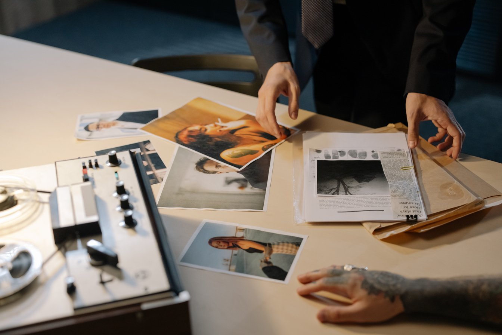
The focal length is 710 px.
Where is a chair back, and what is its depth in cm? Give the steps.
Position in the image: (210, 64)
Endpoints: (132, 61), (260, 76)
Size in the image = sqrt((260 - 132)^2 + (76 - 61)^2) = 129 px
Physical size: about 32.4 cm
Depth = focal length * physical size / size in the image = 710 * 32.4 / 129 = 178.3 cm
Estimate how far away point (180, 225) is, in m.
1.174
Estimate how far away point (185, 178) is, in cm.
128.5
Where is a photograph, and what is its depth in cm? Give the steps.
Position in the image: (217, 132)
Endpoints: (144, 126), (280, 143)
Size in the image = sqrt((280 - 144)^2 + (143 - 126)^2) = 137 px
Physical size: about 27.5 cm
Depth = focal length * physical size / size in the image = 710 * 27.5 / 137 = 142.5 cm
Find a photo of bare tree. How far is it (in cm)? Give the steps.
Position in the image: (351, 178)
Endpoints: (316, 176), (386, 180)
Size in the image = sqrt((386 - 316)^2 + (180 - 176)^2) = 70 px
Physical size: about 12.6 cm
Depth = focal length * physical size / size in the image = 710 * 12.6 / 70 = 127.8 cm
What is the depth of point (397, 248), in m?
1.127
